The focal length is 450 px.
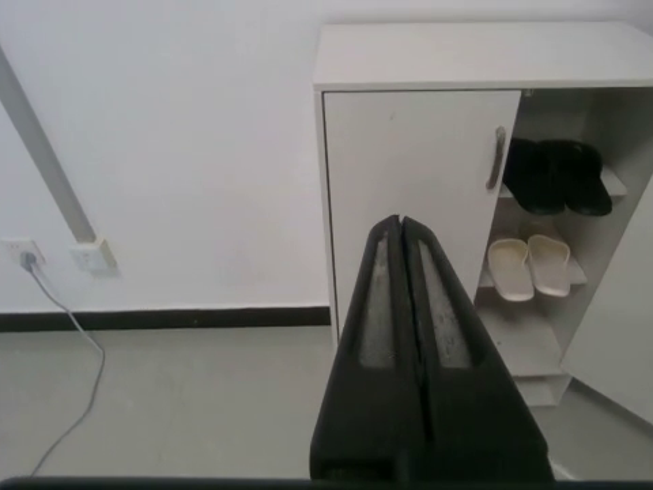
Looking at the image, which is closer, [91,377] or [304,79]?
[304,79]

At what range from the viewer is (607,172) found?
708 millimetres

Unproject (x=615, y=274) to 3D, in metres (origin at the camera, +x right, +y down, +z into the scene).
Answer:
(0.473, 0.048, 0.690)

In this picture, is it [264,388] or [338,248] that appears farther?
[264,388]

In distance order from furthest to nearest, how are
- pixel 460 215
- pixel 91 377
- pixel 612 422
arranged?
1. pixel 91 377
2. pixel 612 422
3. pixel 460 215

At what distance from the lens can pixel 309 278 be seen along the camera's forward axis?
107.9 centimetres

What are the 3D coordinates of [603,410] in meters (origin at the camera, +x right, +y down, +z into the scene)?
(0.628, 0.376, 0.954)

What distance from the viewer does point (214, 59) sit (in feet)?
2.504

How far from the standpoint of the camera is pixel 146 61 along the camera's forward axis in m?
0.772

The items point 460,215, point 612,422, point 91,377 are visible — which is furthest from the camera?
point 91,377

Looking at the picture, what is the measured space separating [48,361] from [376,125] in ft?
3.473

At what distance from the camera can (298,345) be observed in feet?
3.700

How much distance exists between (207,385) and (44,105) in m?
0.660

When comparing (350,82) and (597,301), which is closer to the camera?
(350,82)

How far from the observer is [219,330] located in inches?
46.51

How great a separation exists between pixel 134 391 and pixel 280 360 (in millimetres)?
343

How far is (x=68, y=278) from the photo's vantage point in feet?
3.624

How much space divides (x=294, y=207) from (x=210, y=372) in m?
0.463

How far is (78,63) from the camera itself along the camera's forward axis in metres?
0.780

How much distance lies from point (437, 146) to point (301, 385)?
701 mm

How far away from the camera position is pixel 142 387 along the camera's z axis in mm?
1080

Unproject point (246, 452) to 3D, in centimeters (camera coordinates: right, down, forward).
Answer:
(-16.5, 43.5, 94.4)

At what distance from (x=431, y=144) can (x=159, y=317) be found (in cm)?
88.9
